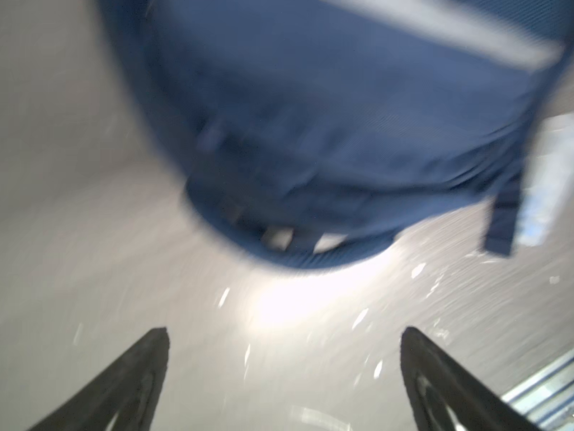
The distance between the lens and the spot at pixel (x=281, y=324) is 23 centimeters.
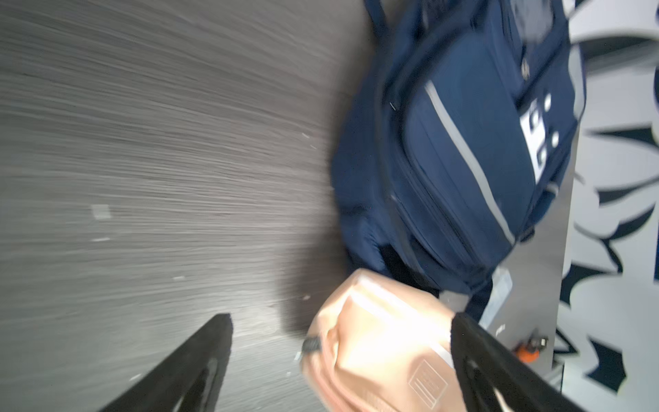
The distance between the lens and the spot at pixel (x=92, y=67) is 16 centimeters.
